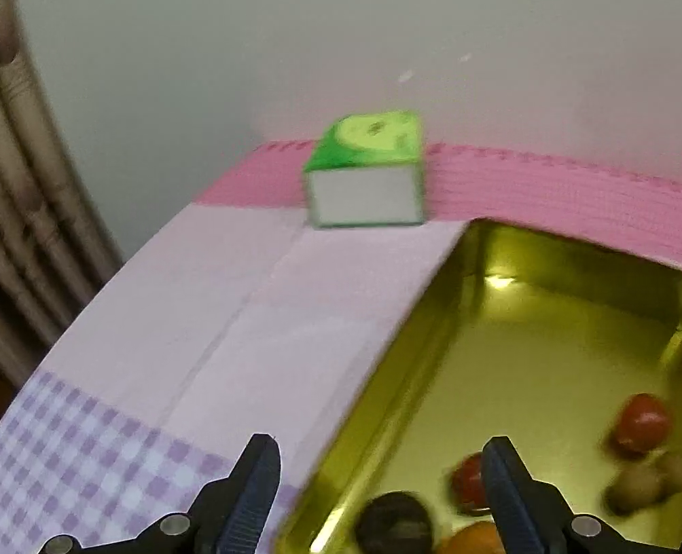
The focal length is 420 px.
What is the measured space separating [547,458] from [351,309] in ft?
0.53

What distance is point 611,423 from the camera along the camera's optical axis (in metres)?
0.18

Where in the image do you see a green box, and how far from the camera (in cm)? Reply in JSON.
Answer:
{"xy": [367, 172], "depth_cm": 32.8}

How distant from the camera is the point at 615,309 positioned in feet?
0.79

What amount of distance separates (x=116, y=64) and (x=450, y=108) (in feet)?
1.81

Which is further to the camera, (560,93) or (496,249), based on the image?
(560,93)

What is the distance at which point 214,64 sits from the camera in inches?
20.35

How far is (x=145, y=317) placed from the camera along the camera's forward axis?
32.3cm

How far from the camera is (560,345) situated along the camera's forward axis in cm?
22.8

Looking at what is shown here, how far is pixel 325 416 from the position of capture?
0.732ft

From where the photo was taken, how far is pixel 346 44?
43.8 cm

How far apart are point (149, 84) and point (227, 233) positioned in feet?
1.27

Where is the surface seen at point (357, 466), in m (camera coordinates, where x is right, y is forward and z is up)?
(0.007, 0.189, -0.092)

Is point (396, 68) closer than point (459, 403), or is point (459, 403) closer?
point (459, 403)

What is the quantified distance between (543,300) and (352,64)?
0.35 meters

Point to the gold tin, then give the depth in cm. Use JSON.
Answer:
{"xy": [444, 349], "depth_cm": 24.2}

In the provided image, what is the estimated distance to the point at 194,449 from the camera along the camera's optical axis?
8.59 inches

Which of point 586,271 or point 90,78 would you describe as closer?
point 586,271

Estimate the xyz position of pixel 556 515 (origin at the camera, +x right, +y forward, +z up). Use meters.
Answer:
(0.043, 0.065, -0.047)
